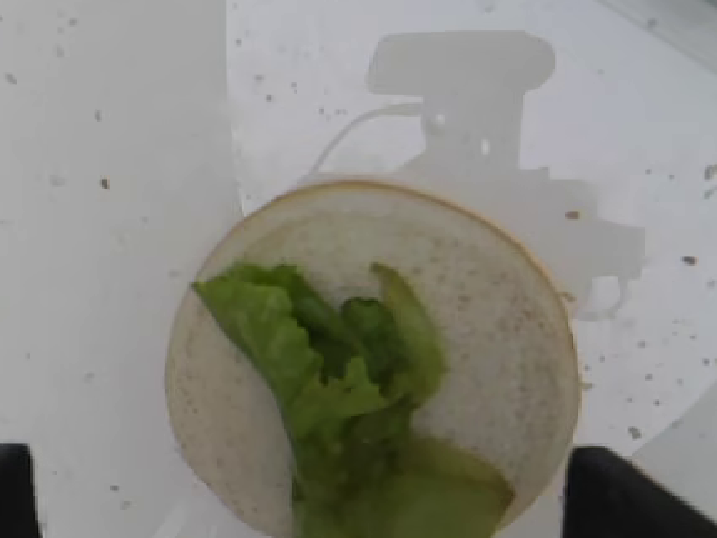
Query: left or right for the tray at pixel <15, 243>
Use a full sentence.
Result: To bring the tool in line with the tray at pixel <15, 243>, nudge it left.
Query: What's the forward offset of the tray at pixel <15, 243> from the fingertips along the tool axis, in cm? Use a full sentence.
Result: Along the gripper's pointing direction, the tray at pixel <15, 243> lies ahead of the fingertips by 11 cm.
